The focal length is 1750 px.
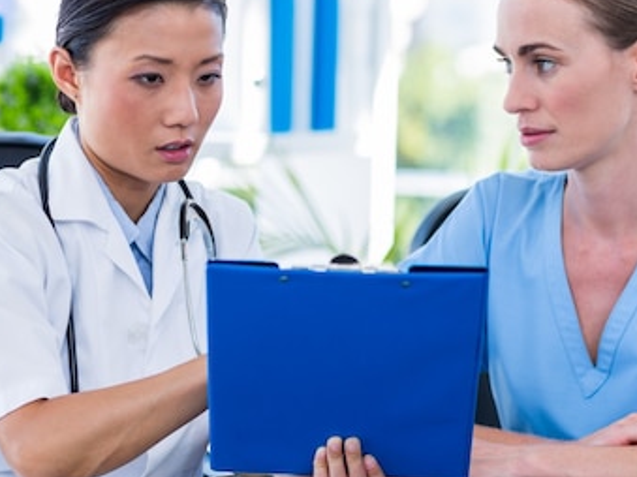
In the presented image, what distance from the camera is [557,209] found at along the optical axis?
6.87ft

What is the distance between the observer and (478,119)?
552cm

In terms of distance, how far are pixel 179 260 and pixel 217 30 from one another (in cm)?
28

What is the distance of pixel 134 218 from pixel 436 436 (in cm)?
64

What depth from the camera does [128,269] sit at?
80.4 inches

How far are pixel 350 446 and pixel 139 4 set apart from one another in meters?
0.63

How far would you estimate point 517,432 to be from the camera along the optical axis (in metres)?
1.96

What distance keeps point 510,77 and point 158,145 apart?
41cm

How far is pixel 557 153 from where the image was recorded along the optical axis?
1.97m

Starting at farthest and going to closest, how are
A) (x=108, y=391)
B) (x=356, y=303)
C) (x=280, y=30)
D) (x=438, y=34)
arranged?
(x=438, y=34), (x=280, y=30), (x=108, y=391), (x=356, y=303)

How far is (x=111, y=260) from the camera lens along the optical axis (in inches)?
80.0

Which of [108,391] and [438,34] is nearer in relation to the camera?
[108,391]

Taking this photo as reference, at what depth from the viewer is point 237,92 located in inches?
126

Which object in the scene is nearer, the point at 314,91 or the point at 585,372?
the point at 585,372

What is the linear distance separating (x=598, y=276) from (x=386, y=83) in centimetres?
134

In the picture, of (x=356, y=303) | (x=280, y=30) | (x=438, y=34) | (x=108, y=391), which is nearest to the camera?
(x=356, y=303)

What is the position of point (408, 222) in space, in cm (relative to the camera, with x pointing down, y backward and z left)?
(-4, -417, -21)

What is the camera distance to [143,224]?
2.11 meters

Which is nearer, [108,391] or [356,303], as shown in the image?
[356,303]

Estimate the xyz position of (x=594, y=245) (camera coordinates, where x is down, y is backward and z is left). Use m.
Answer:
(0.01, -2.06, -0.33)

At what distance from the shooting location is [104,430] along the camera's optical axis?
6.04 ft

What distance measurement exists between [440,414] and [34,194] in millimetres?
644

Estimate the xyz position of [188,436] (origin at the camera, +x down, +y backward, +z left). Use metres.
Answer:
(0.23, -2.04, 0.15)
